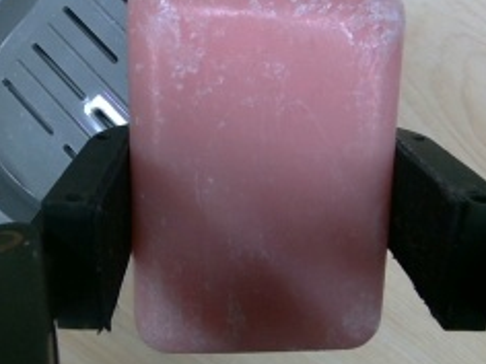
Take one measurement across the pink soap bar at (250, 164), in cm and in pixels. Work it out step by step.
Real size ≈ 4.9 cm
Endpoints: (132, 164), (392, 164)
Size in pixels = 392 - 132 = 260 px
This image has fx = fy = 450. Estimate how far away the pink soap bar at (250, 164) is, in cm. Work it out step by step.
Distance from the camera = focal length · real size / size in pixels = 450 · 4.9 / 260 = 8.5 cm
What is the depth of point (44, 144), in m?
0.150
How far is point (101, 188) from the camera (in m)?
0.074
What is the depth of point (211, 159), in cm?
8.1
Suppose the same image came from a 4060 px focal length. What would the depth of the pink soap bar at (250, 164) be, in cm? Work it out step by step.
Distance from the camera = focal length · real size / size in pixels = 4060 · 4.9 / 260 = 76.5 cm
